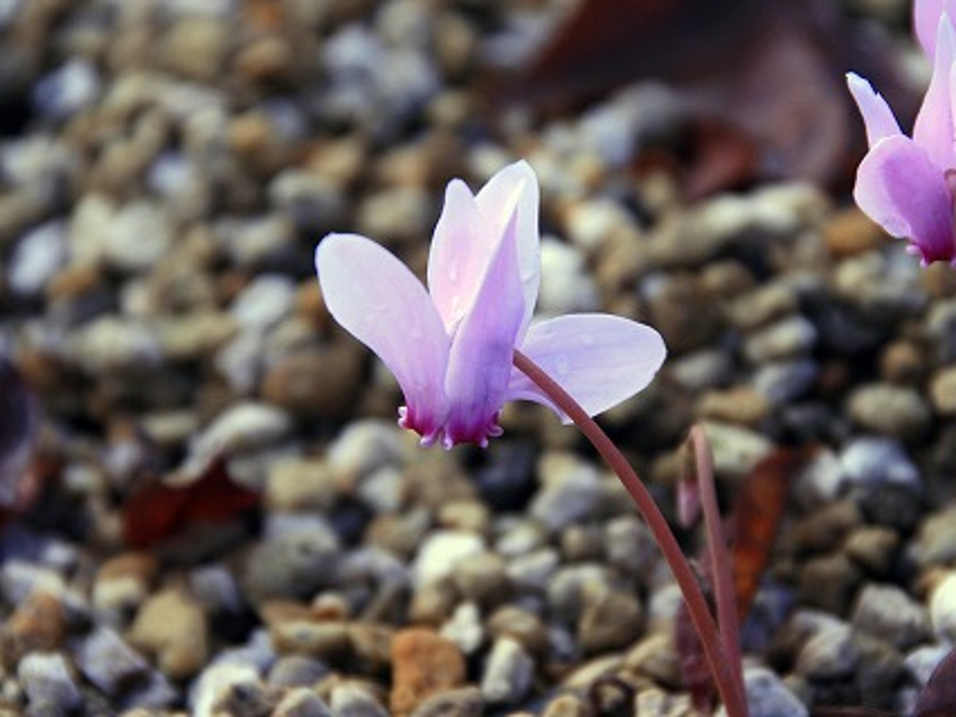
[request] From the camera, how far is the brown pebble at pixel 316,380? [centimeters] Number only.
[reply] 35.1
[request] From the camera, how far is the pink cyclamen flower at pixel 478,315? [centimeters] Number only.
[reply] 24.5
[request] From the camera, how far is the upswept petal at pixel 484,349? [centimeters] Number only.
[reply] 24.7
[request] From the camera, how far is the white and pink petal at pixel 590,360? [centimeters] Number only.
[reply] 25.6
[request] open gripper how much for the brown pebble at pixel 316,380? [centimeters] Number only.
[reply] 0.8
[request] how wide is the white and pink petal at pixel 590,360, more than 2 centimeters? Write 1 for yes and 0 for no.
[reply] 0
